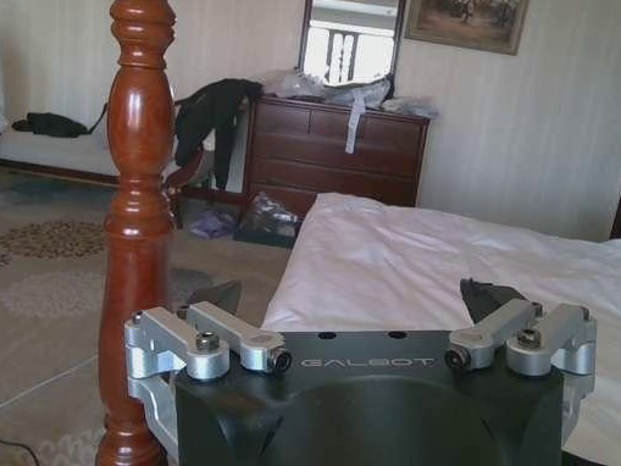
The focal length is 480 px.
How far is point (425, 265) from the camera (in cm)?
120.8
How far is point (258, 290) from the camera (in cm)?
230.9
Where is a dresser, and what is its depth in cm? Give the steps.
Pixel: (298, 160)
Edge pixels: (246, 151), (418, 173)
Size in the image = sqrt((418 - 246)^2 + (173 - 151)^2) = 173 px
Real size ≈ 115.4 cm
Depth = focal length * real size / size in the image = 480 * 115.4 / 173 = 320.2 cm
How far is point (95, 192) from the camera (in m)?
3.495
